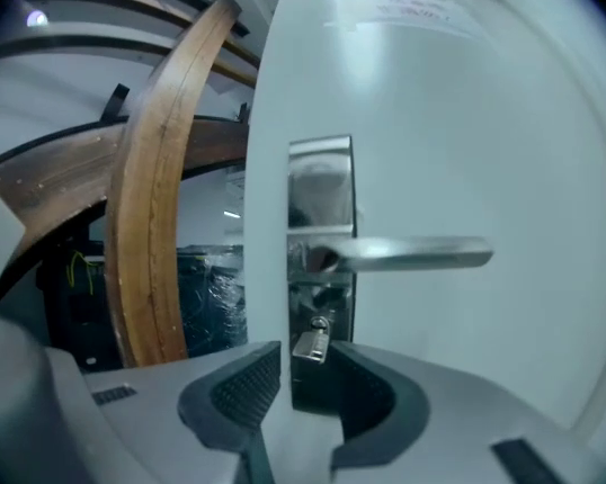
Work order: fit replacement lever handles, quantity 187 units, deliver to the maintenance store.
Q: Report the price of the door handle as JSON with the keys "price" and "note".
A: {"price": null, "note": "The price can't be told from the photo."}
Q: What's the camera's distance to the surface at 167,141 (mm)?
A: 331 mm
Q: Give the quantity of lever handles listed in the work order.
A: The work order lists 187 units of lever handles.
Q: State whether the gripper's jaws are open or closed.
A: They are open.
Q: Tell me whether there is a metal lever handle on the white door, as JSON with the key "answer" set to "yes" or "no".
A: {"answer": "yes"}
Q: Check whether the distance from the camera to the steel lock plate at 322,236 exceeds 75 mm. True or false?
A: true
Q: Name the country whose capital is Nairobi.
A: Nairobi is the capital of Kenya.
Q: Measure the straight-line distance from the surface at 275,248 to the surface at 283,412. Report lengths in mm.
A: 209 mm
